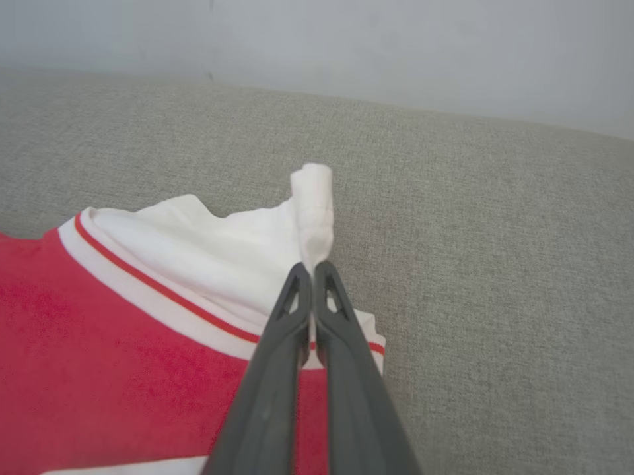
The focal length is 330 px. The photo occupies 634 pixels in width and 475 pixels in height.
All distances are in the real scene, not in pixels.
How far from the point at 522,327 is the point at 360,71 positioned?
13.56 inches

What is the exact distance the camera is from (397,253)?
17.0cm

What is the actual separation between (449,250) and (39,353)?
198 mm

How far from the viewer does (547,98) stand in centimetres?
36.5

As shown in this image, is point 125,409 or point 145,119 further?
point 145,119

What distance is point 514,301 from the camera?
154 millimetres

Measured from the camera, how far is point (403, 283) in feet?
0.522

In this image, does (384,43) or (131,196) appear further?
(384,43)

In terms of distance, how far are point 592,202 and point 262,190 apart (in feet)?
0.680

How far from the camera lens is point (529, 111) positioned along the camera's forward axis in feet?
1.246

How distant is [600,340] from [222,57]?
46.2cm

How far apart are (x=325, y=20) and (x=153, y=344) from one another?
0.366 meters

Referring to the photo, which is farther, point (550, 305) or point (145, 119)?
point (145, 119)

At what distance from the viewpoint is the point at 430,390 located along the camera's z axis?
0.130 meters

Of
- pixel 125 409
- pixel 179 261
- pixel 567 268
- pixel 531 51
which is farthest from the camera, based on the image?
pixel 531 51

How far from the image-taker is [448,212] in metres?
0.189

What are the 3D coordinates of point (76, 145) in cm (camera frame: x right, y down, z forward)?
(-16.6, -6.4, 22.8)

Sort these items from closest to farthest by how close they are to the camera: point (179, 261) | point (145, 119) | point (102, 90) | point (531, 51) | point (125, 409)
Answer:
1. point (125, 409)
2. point (179, 261)
3. point (145, 119)
4. point (102, 90)
5. point (531, 51)

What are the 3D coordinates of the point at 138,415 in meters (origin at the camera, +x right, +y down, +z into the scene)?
(-0.067, 0.066, 0.115)

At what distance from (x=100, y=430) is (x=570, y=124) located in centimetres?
50.9

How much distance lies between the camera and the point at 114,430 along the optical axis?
0.112 m

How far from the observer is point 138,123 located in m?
0.243

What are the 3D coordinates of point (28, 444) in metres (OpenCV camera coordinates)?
(-0.107, 0.077, 0.110)
